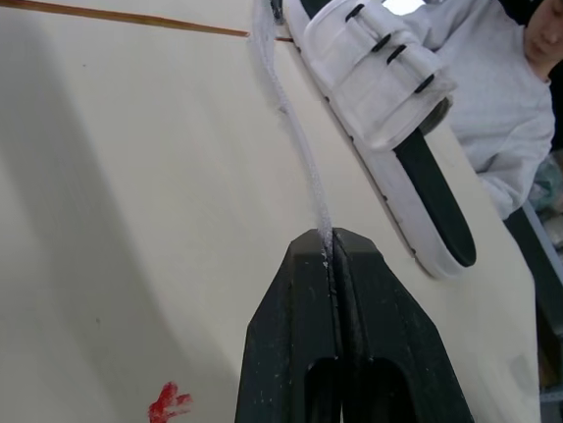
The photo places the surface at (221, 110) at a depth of 17.5 centimetres.
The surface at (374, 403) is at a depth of 6.0 centimetres.
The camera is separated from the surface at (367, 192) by 27.3 centimetres.
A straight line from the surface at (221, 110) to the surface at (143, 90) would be 3.9 centimetres long.
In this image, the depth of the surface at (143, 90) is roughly 14.4 centimetres.
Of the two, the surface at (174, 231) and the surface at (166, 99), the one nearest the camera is the surface at (174, 231).
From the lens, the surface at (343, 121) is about 28.0 centimetres away.
